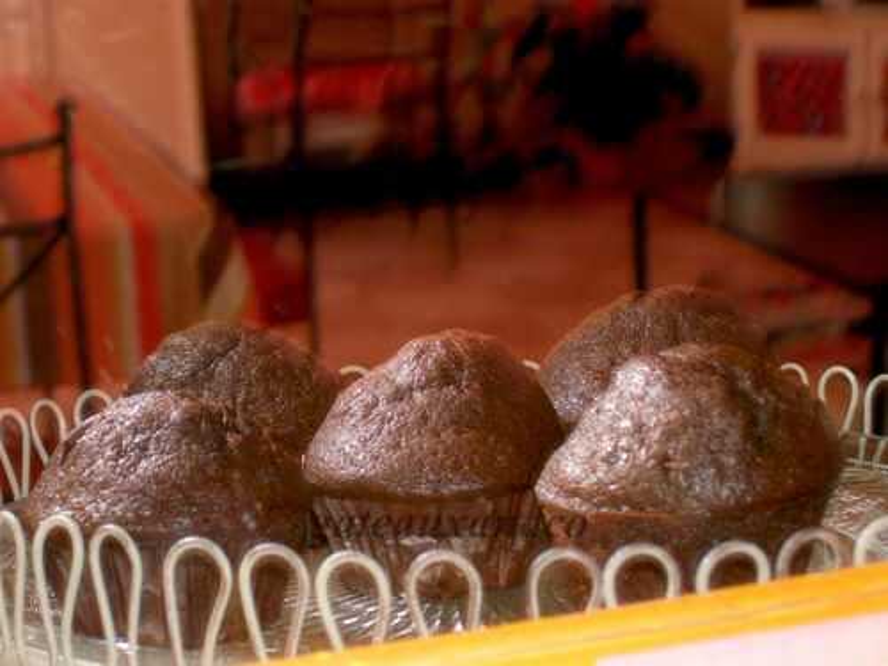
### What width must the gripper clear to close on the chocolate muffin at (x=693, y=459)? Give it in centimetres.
7.5 centimetres

